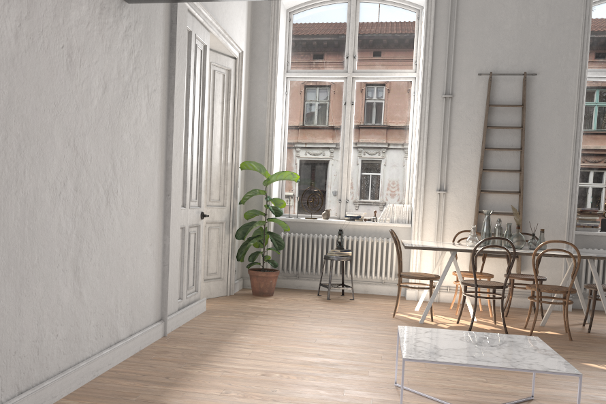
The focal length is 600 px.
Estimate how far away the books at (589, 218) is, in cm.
742.0
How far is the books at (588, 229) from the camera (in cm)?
741.7
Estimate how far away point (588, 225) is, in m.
7.401
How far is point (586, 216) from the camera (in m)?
7.403
